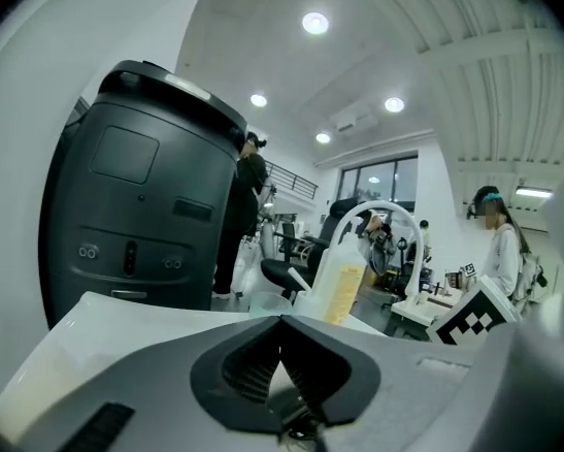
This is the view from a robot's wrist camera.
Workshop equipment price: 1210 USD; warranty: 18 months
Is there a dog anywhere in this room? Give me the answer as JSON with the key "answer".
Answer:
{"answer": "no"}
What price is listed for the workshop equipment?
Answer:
1210 USD
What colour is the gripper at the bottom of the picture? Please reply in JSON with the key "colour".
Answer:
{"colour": "black"}
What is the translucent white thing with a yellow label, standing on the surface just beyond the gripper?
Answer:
A plastic bottle
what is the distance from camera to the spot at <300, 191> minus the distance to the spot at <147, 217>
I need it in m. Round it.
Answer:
Something like 6.3 m.
